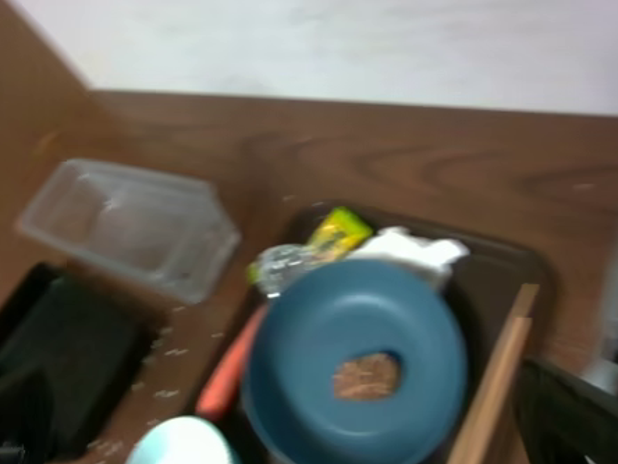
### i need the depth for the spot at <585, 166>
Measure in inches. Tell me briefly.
Looking through the camera, the spot at <585, 166> is about 19 inches away.

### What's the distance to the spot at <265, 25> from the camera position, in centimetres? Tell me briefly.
The spot at <265, 25> lies at roughly 61 centimetres from the camera.

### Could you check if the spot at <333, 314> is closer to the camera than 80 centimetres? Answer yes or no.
Yes

